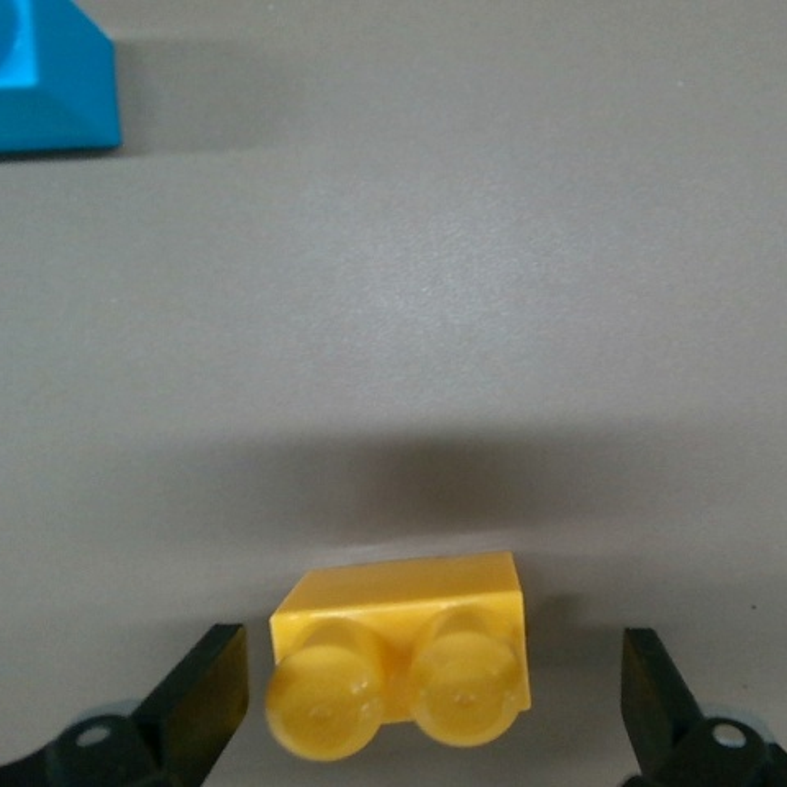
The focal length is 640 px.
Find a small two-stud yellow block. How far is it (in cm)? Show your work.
Pixel: (379, 643)
Opposite edges: (275, 669), (523, 644)
Size in the image = √((523 − 275)² + (669 − 644)²) = 249 px
Actual size ≈ 6.1 cm
Distance from the camera = focal length × actual size / size in the image = 640 × 6.1 / 249 = 15.7 cm
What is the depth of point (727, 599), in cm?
19.8
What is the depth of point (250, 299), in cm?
18.7
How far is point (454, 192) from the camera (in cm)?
18.8
